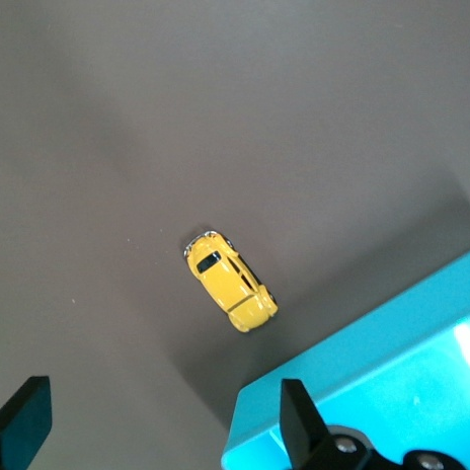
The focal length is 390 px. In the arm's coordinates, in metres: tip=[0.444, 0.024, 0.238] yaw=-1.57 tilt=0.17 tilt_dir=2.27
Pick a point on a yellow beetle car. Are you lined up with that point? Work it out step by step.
Yellow beetle car: at (216, 262)
Going straight down, the gripper lands at: (210, 259)
Offset right in the image ≈ 0.005 m
Offset up in the image ≈ -0.002 m
Image right, in the arm's axes = (cos(yaw), sin(yaw)) = (cos(-1.57), sin(-1.57)) = (0.001, -1.000)
Image up, in the arm's axes = (-sin(yaw), cos(yaw)) = (1.000, 0.001)
Move = offset right · image right + offset up · image up = 0.005 · (0.001, -1.000) + (-0.002) · (1.000, 0.001) = (-0.002, -0.005) m
New position = tip + move = (0.444, 0.024) + (-0.002, -0.005) = (0.442, 0.019) m
Length of the move = √((-0.002)² + (-0.005)²) = 0.005 m
Lined up (within 0.02 m)? 0.005 < 0.02, so yes
